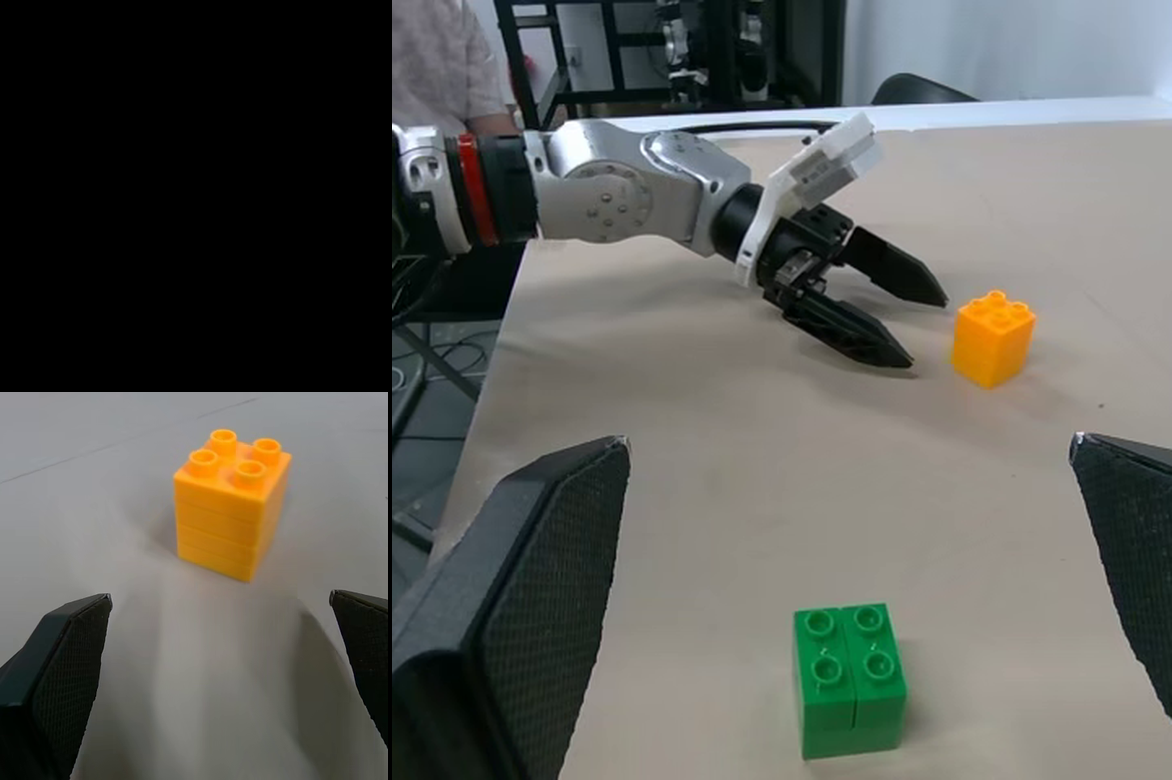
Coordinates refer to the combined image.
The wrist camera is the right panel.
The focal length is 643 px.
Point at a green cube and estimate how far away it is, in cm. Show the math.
Pixel: (849, 676)
Edges: (798, 685), (904, 676)
Size in the image = √((904 − 798)² + (685 − 676)²) = 106 px
True size ≈ 3.2 cm
Depth = focal length × true size / size in the image = 643 × 3.2 / 106 = 19.4 cm
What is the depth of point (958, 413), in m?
0.338
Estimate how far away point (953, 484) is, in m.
0.301
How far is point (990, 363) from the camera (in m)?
0.344
